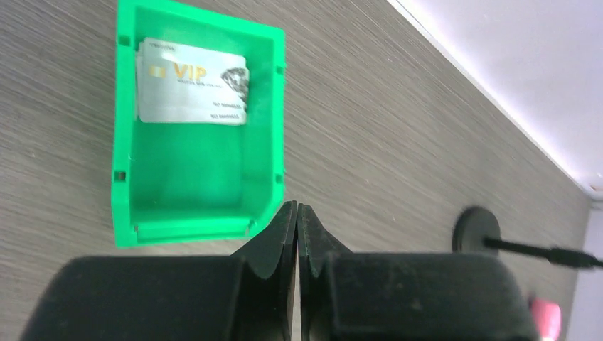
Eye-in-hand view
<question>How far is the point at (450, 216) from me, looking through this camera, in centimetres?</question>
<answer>47.1 centimetres or so.</answer>
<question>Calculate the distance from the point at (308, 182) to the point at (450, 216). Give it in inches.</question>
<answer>It's about 10.2 inches.</answer>
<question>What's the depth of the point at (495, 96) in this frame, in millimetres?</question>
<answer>Looks like 529 millimetres.</answer>
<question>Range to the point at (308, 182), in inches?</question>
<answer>13.9 inches.</answer>
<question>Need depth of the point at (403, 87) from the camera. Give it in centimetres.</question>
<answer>That's 42.6 centimetres.</answer>
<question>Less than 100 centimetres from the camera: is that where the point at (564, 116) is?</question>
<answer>Yes.</answer>
